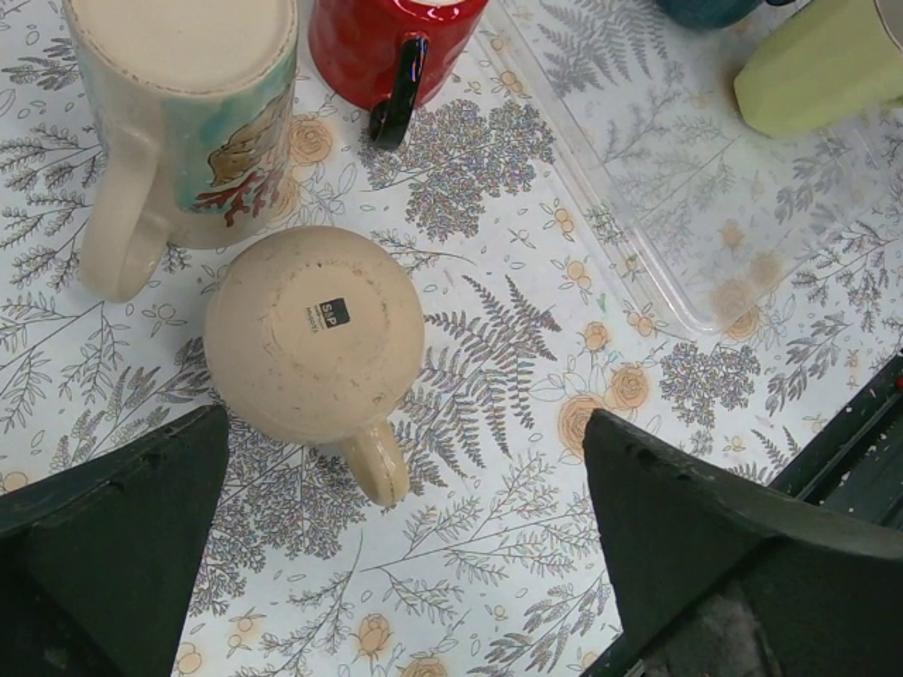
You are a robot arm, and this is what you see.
**Question:** Shifting the gripper to the camera's right: is that moving closer to the yellow-green mug at column 858, row 55?
**Answer:** yes

**Question:** Between the yellow-green mug at column 858, row 55 and the patterned mug at column 185, row 59, which has the larger pixel column number, counting from the image's left edge: the yellow-green mug at column 858, row 55 or the patterned mug at column 185, row 59?
**Answer:** the yellow-green mug

**Question:** In Hebrew reading order, which of the red mug at column 384, row 43 or the patterned mug at column 185, row 59 would be read last?
**Answer:** the patterned mug

